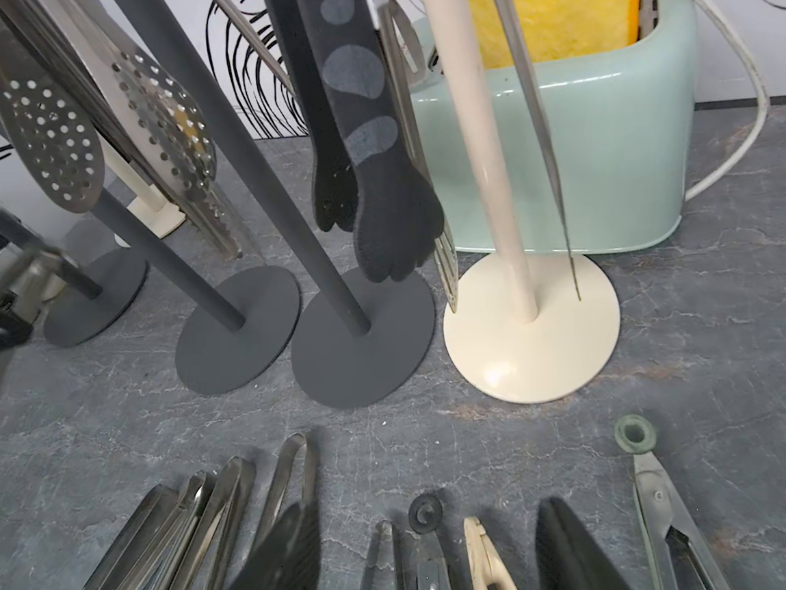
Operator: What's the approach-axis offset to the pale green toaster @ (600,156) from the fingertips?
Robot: Around 0.240 m.
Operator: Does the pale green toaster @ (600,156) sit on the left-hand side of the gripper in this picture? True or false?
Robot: False.
